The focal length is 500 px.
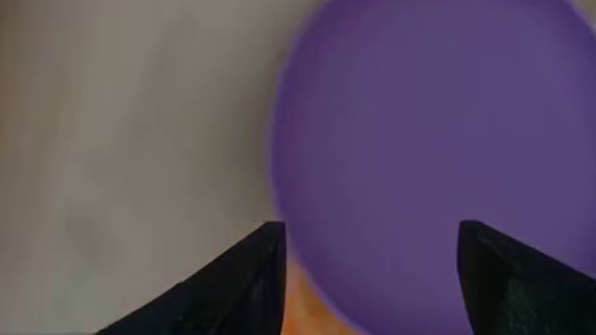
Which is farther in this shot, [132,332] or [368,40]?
[368,40]

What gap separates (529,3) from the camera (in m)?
0.252

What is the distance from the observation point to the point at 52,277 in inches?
9.52

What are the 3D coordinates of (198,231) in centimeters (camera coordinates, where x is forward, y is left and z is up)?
(25.2, 4.9, -3.2)

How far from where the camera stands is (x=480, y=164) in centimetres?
25.9

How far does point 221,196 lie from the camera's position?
25.1 centimetres

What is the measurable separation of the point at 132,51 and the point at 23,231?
97 mm

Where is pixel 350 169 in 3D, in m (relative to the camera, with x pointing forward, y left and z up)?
(0.239, -0.025, -0.001)

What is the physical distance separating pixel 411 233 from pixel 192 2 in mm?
155

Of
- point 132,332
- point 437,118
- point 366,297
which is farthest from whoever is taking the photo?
point 437,118

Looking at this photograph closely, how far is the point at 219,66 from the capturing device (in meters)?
0.242

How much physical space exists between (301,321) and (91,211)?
0.120 metres

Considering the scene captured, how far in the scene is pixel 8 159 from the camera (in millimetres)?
231

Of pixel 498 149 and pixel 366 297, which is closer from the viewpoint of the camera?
pixel 366 297

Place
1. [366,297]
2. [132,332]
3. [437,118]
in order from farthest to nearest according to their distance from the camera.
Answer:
[437,118], [366,297], [132,332]

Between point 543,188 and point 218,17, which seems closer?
point 218,17

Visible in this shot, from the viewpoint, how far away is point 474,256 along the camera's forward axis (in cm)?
9.2

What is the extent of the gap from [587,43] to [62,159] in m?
0.269

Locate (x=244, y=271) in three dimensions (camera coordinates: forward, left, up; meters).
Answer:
(0.079, 0.008, -0.016)

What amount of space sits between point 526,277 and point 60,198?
21.8cm

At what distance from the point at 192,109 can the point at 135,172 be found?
4.0 centimetres

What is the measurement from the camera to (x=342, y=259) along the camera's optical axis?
0.228 m

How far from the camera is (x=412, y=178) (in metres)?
0.250
